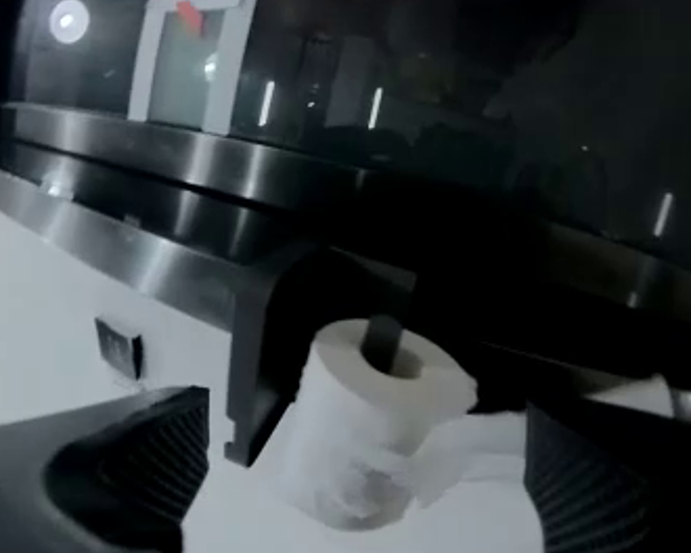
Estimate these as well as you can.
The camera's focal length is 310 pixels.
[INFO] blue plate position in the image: Not in the image.
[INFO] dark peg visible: True.
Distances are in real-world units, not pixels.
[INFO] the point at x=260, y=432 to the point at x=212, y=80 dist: 52.1 centimeters.
